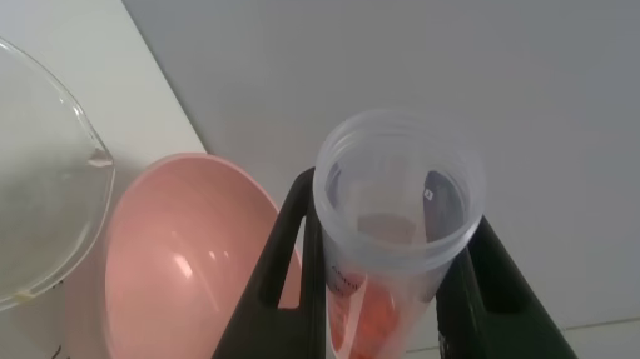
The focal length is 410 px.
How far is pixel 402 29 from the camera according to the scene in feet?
0.879

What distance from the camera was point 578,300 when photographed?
0.979 ft

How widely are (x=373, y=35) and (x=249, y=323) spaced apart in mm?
242

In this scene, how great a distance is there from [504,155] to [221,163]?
18.9cm

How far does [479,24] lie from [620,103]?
0.330 feet

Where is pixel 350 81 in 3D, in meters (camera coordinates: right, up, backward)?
(0.022, 0.069, -0.292)

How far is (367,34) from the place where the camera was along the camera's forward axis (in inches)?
10.87

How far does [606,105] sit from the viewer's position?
0.245 m

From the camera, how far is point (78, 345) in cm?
17.4

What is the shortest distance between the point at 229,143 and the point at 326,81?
3.89 inches

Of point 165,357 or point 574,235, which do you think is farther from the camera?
point 574,235

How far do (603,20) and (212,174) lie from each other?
9.74 inches

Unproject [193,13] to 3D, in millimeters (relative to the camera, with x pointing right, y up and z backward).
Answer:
(-92, 122, -309)

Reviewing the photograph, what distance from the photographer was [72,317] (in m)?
0.185

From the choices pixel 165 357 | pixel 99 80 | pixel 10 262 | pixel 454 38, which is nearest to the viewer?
pixel 10 262

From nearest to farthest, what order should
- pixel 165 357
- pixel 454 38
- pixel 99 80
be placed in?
1. pixel 165 357
2. pixel 454 38
3. pixel 99 80

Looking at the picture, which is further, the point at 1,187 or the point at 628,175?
the point at 628,175

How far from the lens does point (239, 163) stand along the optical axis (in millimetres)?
346

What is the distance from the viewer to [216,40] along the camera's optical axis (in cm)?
31.1

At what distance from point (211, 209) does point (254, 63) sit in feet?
0.381

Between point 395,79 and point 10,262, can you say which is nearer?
point 10,262

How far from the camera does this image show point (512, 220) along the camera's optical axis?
0.955 feet

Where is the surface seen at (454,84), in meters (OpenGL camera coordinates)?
(0.090, 0.063, -0.270)
